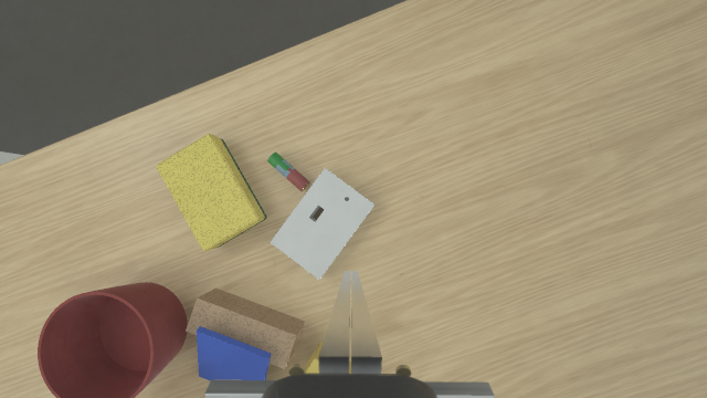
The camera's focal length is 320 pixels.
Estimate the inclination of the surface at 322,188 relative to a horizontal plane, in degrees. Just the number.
0

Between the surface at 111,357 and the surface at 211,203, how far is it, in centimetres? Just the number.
21

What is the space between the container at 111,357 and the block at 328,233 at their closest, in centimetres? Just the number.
12

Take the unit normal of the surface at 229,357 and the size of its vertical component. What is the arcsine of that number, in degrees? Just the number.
55

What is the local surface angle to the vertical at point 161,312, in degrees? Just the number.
6

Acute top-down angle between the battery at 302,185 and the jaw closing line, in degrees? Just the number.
41

